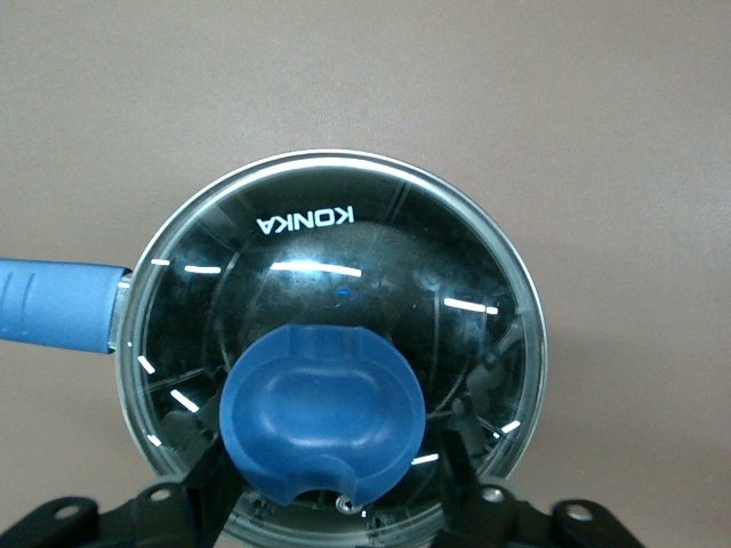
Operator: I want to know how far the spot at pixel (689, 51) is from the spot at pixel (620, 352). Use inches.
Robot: Just about 7.0 inches.
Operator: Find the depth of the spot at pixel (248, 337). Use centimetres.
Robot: Around 16.3 centimetres.
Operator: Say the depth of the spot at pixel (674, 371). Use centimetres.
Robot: Around 26.5 centimetres.
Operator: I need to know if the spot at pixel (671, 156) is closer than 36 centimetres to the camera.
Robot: Yes
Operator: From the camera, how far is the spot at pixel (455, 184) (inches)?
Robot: Depth: 10.0 inches.
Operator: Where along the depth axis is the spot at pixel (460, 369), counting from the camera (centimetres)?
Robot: Maybe 16.7 centimetres.
